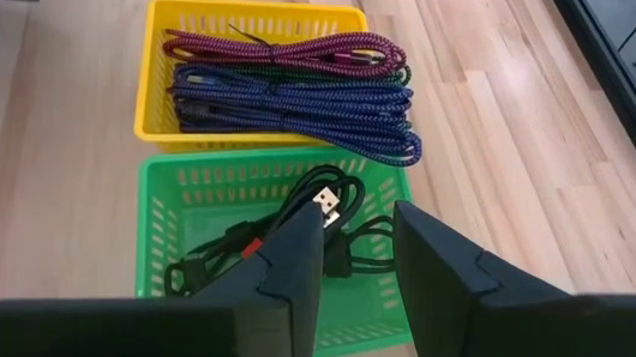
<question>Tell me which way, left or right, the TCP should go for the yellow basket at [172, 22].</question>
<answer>left</answer>
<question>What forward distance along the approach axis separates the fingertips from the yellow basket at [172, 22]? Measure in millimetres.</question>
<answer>~189 mm</answer>
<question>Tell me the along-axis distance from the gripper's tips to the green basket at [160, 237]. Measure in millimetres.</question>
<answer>~85 mm</answer>
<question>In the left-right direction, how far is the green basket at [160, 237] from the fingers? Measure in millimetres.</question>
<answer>left by 100 mm</answer>
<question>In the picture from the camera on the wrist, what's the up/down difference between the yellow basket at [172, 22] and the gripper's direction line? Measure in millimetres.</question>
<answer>up by 45 mm</answer>
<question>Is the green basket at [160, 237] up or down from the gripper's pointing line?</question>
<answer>down</answer>
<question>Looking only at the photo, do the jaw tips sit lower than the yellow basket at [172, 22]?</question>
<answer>yes</answer>
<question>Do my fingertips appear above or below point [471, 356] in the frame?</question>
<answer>above</answer>
